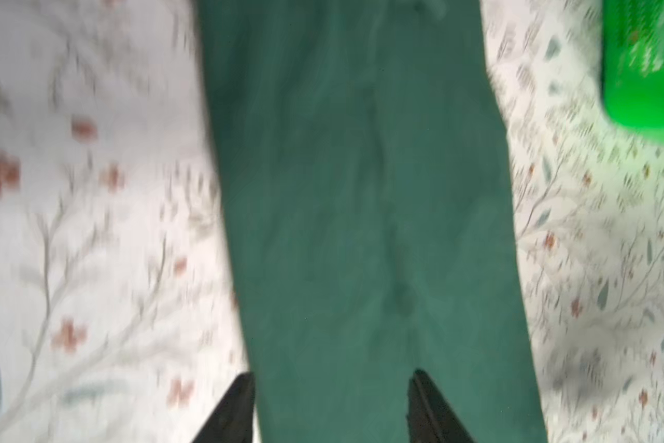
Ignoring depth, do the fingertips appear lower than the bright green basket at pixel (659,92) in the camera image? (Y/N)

Y.

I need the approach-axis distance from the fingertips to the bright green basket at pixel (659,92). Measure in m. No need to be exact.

Approximately 0.27 metres.

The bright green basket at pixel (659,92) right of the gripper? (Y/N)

Y

